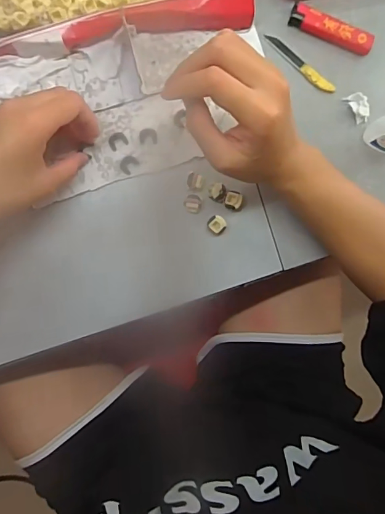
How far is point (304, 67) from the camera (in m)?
0.39
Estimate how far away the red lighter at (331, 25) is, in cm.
38.7
